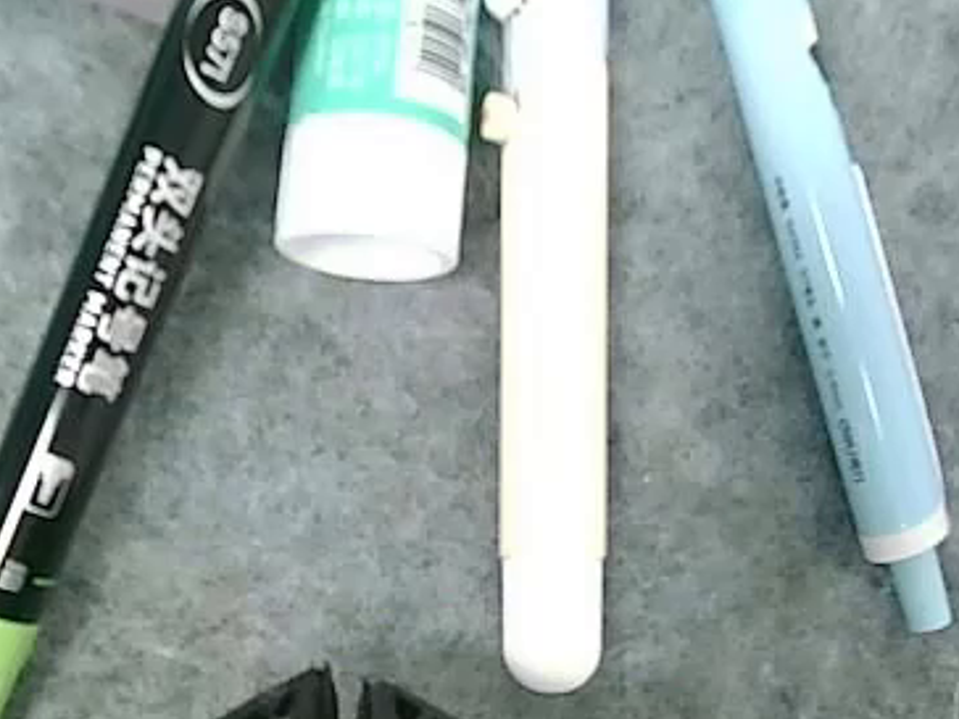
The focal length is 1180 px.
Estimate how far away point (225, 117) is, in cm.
11.6
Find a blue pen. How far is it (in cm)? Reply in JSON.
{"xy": [828, 262], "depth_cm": 14.1}
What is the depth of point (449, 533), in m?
0.14
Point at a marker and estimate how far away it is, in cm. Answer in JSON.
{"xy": [98, 396], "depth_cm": 11.5}
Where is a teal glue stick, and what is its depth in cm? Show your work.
Position in the image: (378, 77)
Opposite edges: (292, 75), (473, 91)
Span in pixels = sqrt((473 - 292)**2 + (91 - 75)**2) = 182 px
True span ~ 1.9 cm
Distance from the camera = focal length * true span / span in pixels = 1180 * 1.9 / 182 = 12.3 cm
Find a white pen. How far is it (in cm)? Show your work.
Position in the image: (554, 291)
Opposite edges: (501, 292), (607, 292)
Span in pixels = 607 - 501 = 106 px
True span ~ 1.2 cm
Distance from the camera = focal length * true span / span in pixels = 1180 * 1.2 / 106 = 13.4 cm
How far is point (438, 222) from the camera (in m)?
0.12
